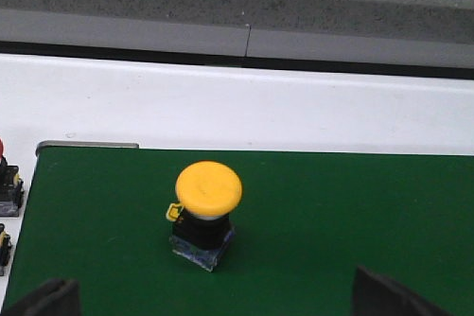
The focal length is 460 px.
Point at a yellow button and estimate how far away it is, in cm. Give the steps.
Location: (208, 187)
Endpoints: (176, 188), (241, 188)
Size in pixels = 241 − 176 = 65 px
Actual size ≈ 3.8 cm
Distance = focal length × actual size / size in pixels = 460 × 3.8 / 65 = 26.9 cm
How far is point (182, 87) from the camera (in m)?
0.509
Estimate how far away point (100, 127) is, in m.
0.467
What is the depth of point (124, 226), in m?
0.327
